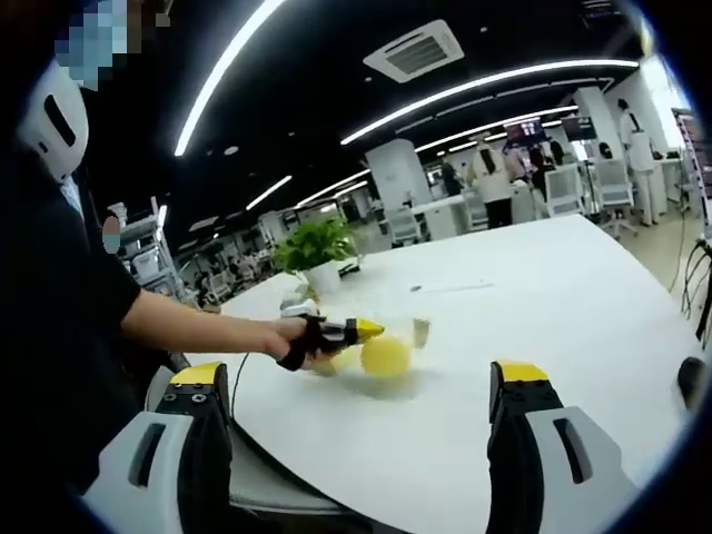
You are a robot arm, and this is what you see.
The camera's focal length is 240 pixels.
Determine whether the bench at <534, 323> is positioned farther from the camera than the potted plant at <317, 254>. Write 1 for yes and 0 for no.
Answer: 0
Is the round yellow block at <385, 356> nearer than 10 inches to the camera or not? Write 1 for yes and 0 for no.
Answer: 0
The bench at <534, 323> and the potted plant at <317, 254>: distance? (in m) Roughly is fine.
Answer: roughly 0.80 meters
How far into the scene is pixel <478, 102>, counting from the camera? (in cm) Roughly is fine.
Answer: The camera is 395 centimeters from pixel <478, 102>.
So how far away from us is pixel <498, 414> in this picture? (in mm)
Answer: About 66 millimeters from the camera.
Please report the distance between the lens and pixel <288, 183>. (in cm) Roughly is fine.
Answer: Around 527 centimeters.
